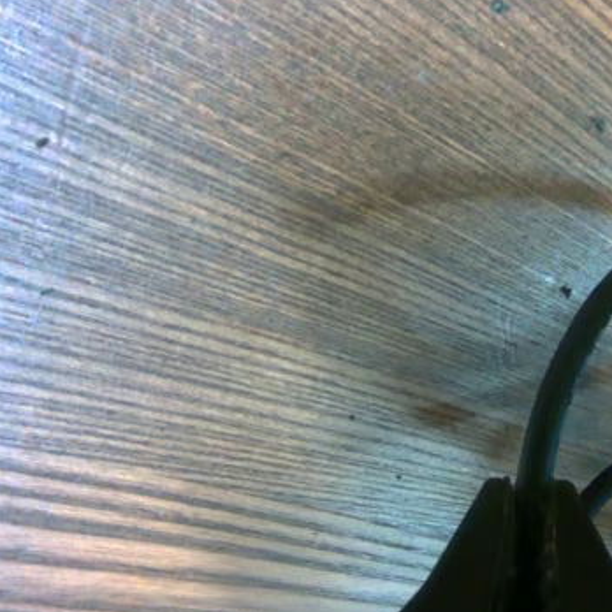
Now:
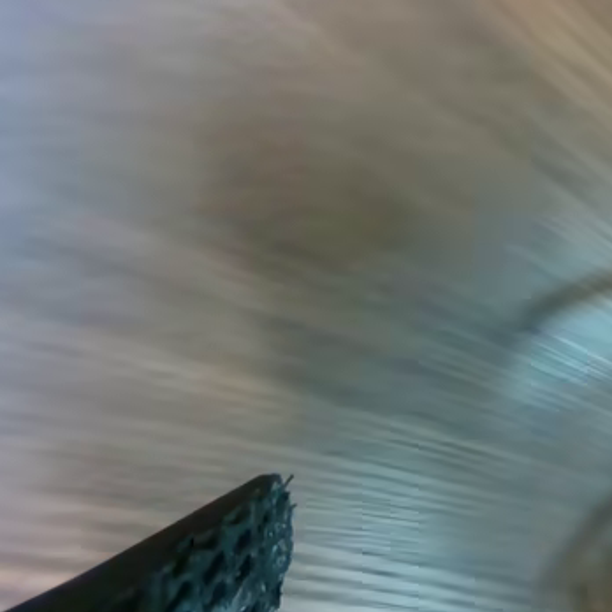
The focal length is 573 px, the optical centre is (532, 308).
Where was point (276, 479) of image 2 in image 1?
on the gripper
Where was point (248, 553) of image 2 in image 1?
on the gripper
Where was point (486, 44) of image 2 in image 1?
out of view
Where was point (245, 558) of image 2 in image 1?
on the gripper
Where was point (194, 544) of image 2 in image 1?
on the gripper
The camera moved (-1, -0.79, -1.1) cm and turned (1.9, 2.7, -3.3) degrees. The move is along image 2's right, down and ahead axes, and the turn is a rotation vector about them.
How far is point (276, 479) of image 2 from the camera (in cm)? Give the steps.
Match in image 1: it moves with the camera, so can't triangulate
Depth ≈ 9.2 cm
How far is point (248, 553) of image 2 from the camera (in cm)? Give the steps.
Match in image 1: it moves with the camera, so can't triangulate
Depth ≈ 8.2 cm
